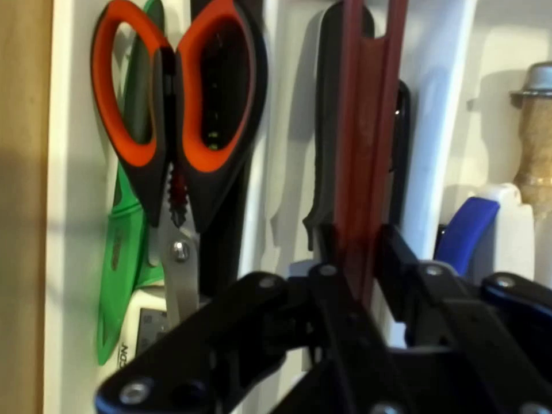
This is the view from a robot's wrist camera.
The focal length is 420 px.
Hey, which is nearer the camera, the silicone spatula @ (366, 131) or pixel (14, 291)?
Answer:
The silicone spatula @ (366, 131).
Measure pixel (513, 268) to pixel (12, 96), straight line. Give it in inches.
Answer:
About 10.3in.
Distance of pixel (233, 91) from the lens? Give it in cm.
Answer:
About 20.0cm.
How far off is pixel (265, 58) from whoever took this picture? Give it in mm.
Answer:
About 187mm.
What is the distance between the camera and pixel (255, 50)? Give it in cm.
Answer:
About 18.2cm.
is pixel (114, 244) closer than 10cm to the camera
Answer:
No.
